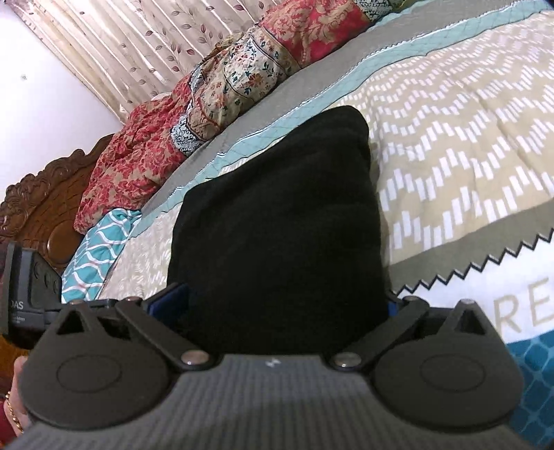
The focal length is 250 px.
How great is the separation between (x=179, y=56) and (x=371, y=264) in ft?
4.67

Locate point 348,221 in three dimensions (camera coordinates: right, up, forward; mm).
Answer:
(35, 1, 114)

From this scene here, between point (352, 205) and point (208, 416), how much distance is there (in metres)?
0.11

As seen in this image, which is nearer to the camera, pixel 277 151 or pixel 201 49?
pixel 277 151

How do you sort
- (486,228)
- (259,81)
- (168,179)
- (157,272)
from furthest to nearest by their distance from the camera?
(168,179), (259,81), (157,272), (486,228)

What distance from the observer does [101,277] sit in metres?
0.69

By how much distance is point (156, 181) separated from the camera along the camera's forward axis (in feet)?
2.64

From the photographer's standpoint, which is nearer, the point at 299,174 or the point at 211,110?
the point at 299,174

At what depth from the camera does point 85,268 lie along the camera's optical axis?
69.2cm

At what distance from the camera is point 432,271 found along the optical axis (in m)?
0.10

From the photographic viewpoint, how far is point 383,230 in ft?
0.46

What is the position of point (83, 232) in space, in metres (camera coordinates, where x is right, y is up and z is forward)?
(-0.834, -0.036, 0.950)

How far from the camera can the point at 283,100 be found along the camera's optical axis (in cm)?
50.2

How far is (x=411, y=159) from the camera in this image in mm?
153

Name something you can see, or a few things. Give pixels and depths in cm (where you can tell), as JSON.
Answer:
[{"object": "carved wooden headboard", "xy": [41, 200]}, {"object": "pants", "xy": [277, 221], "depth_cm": 12.6}, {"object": "red floral quilt", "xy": [145, 152], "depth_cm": 85.1}]

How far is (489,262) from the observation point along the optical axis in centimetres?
8.4

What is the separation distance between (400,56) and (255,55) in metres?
0.40

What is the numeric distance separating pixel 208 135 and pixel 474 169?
2.255ft
